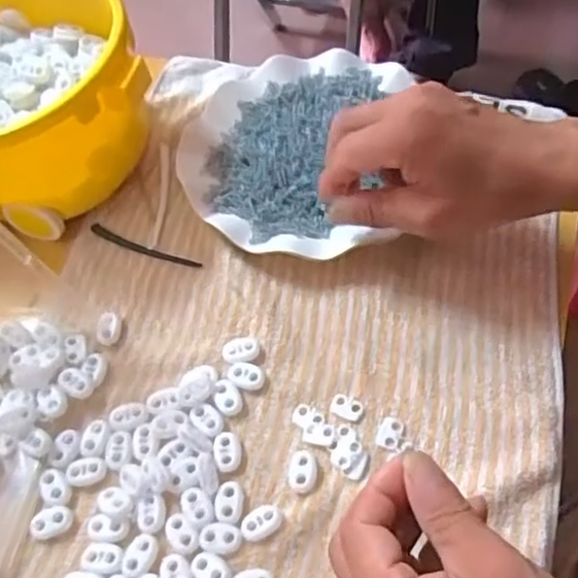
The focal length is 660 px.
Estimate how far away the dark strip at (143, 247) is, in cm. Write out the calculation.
Edge pixels: (90, 228), (200, 270)
Real size ≈ 8.1 cm
Size in pixels = √((200 - 90)² + (270 - 228)²) = 118 px
Depth = focal length · real size / size in pixels = 660 · 8.1 / 118 = 45.3 cm
